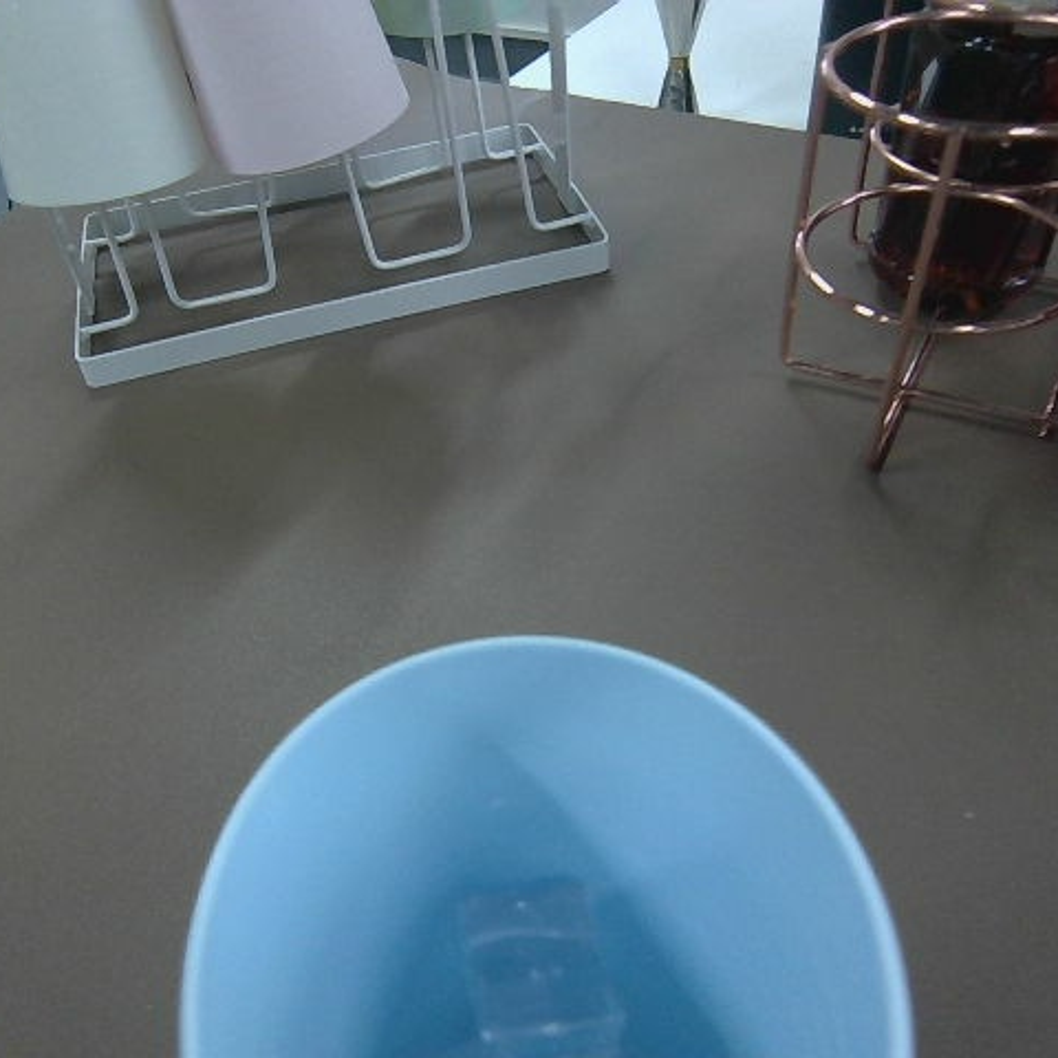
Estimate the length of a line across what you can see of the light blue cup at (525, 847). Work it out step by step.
True size ≈ 8.0 cm
Opposite edges: (217, 847), (860, 847)
Size in pixels = 860 - 217 = 643 px
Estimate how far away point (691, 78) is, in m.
0.72
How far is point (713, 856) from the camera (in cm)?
15.0
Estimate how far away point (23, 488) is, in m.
0.38
